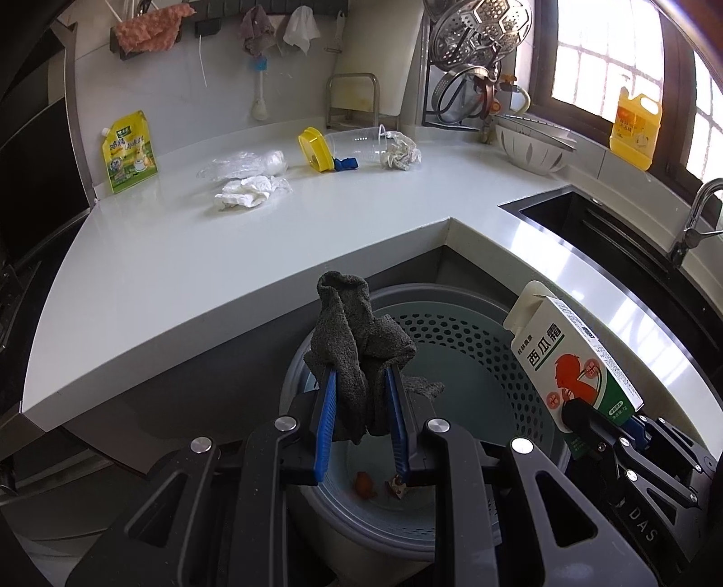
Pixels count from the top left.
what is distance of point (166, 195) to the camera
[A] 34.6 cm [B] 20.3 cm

A

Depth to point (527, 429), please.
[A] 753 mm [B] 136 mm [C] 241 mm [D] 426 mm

C

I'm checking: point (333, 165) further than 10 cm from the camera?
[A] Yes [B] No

A

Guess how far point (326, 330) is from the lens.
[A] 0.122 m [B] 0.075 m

A

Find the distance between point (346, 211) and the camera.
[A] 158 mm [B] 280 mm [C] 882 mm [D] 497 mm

B

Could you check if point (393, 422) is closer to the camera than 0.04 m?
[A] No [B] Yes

A

